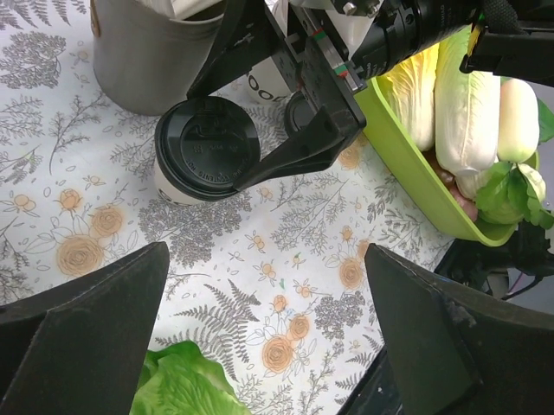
Query: Hey, how wide's the black lid seen at x=206, y=136?
(a) 275 millimetres (b) 154 millimetres (c) 490 millimetres (d) 86 millimetres
Result: d
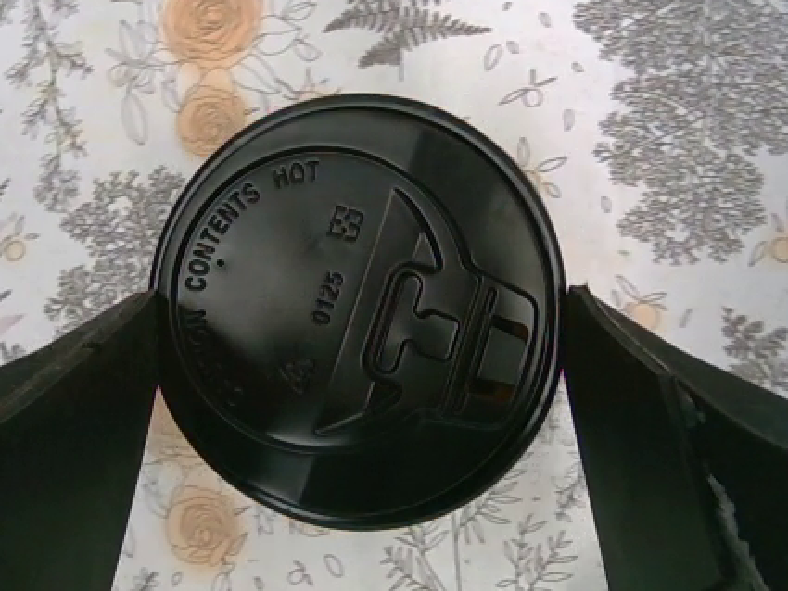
Query: Hey, how wide's the lid seen at x=360, y=275?
(a) 77 millimetres (b) 49 millimetres
Result: a
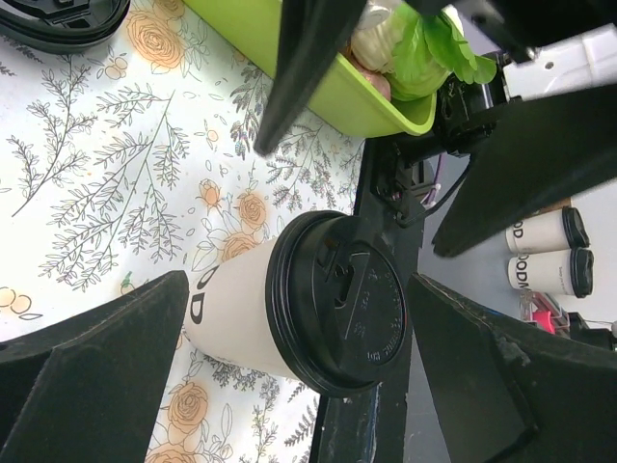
Query: Hey, how wide's the coffee cup seen at x=557, y=272?
(a) 149 millimetres (b) 74 millimetres
Result: b
